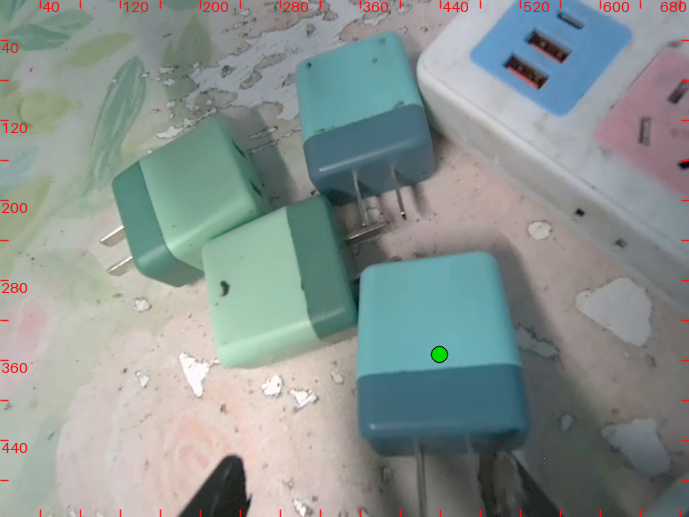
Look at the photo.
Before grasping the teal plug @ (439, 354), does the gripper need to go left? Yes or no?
No
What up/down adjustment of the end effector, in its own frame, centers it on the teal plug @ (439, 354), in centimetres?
Just 1.3cm up.
